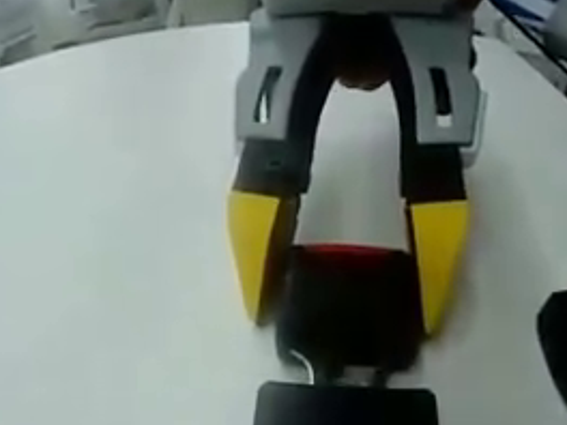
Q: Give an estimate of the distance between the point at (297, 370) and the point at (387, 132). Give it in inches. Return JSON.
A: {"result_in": 8}
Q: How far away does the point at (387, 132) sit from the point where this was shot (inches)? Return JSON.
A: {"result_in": 12}
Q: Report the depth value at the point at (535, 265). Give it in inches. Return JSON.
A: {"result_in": 8}
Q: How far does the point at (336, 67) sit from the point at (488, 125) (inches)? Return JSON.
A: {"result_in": 7}
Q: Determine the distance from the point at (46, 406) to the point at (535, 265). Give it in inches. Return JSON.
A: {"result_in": 9}
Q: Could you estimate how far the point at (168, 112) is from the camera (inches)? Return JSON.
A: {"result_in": 14}
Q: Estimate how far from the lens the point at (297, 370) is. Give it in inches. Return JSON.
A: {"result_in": 6}
